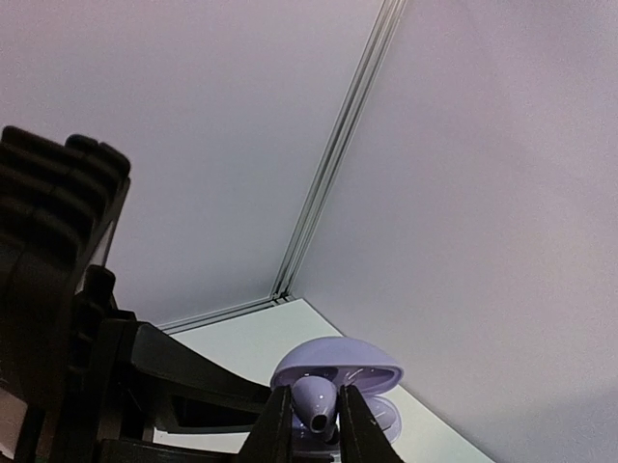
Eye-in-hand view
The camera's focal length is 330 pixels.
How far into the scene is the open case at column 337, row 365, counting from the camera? Around 3.9 inches
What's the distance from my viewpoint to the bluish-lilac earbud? Around 3.4 inches
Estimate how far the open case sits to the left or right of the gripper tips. 0.3 inches to the right
